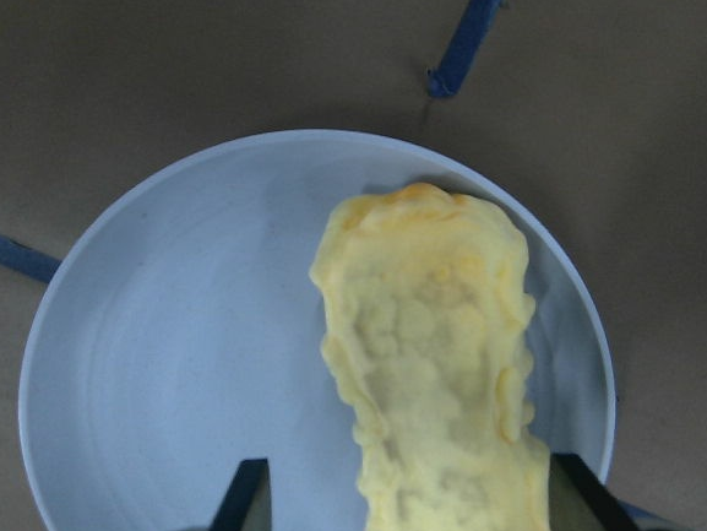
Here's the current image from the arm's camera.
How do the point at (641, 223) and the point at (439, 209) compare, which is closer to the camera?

The point at (439, 209)

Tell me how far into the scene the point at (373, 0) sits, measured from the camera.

0.195m

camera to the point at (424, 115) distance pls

0.201m

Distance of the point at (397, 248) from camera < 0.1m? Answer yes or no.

No

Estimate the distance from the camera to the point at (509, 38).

0.197m

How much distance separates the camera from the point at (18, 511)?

0.222m

